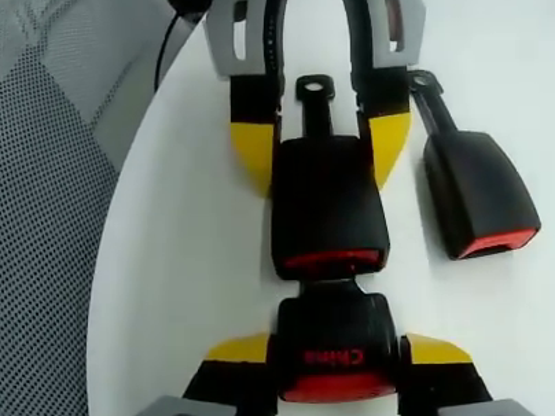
Pixel column 193, row 128 is it farther from camera than pixel column 296, row 30? Yes or no?
Answer: No.
how far away is pixel column 551, row 144 from the camera in this shot
Roughly is fine.
Answer: About 16 cm.
Looking at this photo, what's the depth of pixel column 474, row 317? Roughly is fine.
Answer: About 12 cm.
Which is further off, pixel column 337, row 106 or pixel column 301, row 397?
Answer: Pixel column 337, row 106.
Compute the depth of pixel column 99, row 356 in camera coordinates. Roughly is fine.
Answer: About 13 cm.
Tell me the distance between pixel column 296, row 30 and pixel column 301, row 397. Roughly is fine.
Answer: About 30 cm.
Measure pixel column 193, row 128 to pixel column 337, row 106, straight line. Roughly is fine.
Answer: About 11 cm.
